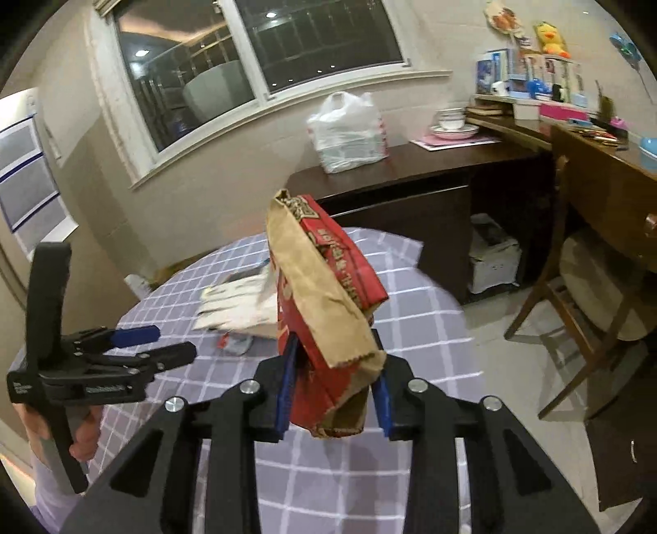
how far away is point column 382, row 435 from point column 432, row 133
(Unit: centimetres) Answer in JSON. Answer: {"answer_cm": 111.9}
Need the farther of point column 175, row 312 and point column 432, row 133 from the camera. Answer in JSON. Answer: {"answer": "point column 432, row 133"}
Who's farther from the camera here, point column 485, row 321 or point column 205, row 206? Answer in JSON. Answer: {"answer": "point column 205, row 206"}
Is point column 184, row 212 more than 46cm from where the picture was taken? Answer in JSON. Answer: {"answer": true}
